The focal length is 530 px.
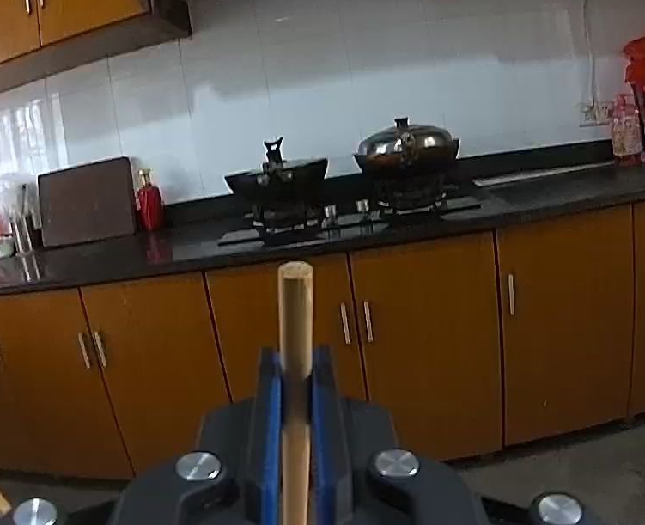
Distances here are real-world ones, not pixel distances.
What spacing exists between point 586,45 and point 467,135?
59.6cm

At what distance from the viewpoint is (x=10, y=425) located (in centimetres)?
151.3

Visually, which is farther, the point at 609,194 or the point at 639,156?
the point at 639,156

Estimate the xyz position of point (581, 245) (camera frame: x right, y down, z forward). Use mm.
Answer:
(682, -38, 1269)

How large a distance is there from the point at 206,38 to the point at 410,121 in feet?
2.588

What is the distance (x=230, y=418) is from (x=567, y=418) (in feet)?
5.092

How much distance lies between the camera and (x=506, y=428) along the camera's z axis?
4.620ft

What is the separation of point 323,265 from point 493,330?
480mm

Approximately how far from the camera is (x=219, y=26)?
5.678 feet

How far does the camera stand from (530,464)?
140.4 centimetres

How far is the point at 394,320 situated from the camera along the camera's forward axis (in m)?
1.340

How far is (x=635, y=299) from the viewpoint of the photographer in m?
1.292

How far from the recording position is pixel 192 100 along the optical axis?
5.889 ft

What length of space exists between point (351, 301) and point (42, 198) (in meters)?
1.308

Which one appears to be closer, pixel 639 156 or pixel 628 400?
pixel 628 400

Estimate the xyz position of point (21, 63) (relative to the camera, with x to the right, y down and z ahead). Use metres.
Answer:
(-1.031, -0.676, 1.505)

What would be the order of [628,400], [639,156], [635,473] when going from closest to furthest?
[635,473]
[628,400]
[639,156]

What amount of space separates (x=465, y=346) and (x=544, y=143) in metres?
0.870

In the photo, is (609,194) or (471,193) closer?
(609,194)

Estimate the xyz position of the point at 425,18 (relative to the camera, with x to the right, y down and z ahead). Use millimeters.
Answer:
(370, -847, 1684)

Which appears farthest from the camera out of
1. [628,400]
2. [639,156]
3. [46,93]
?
[46,93]

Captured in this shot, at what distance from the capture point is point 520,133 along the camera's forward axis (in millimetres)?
1750

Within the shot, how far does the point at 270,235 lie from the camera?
1.425 m
